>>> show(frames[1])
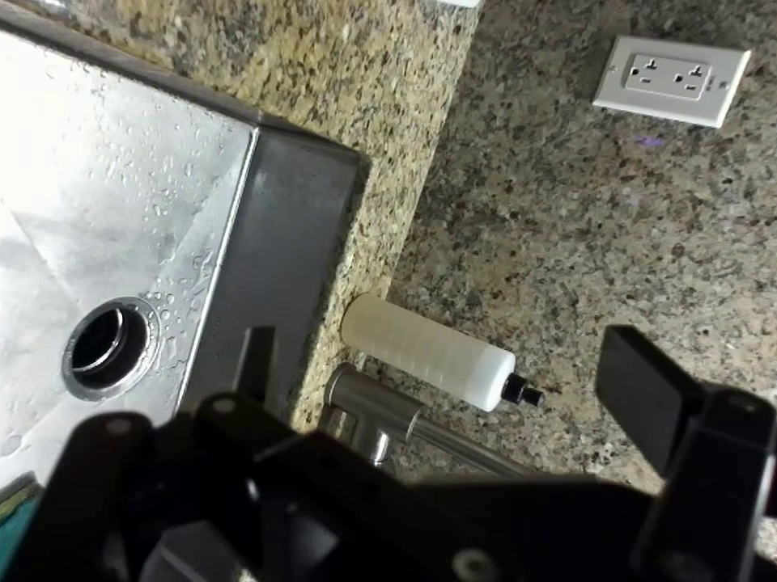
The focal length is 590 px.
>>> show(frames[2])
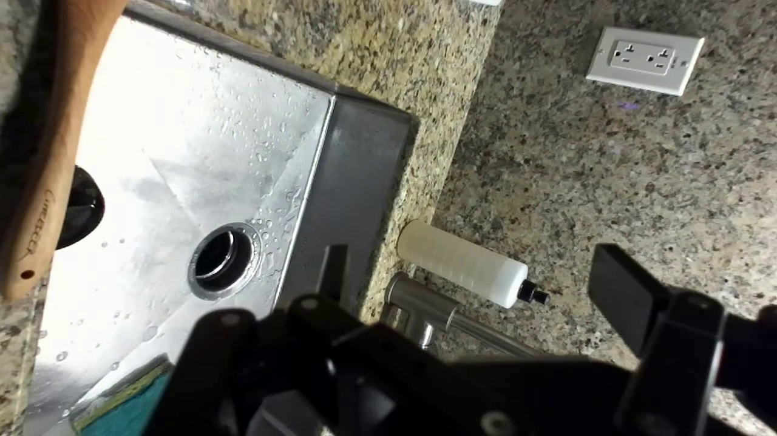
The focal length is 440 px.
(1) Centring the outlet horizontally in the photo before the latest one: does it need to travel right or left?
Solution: left
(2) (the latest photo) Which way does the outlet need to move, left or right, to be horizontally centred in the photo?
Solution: left
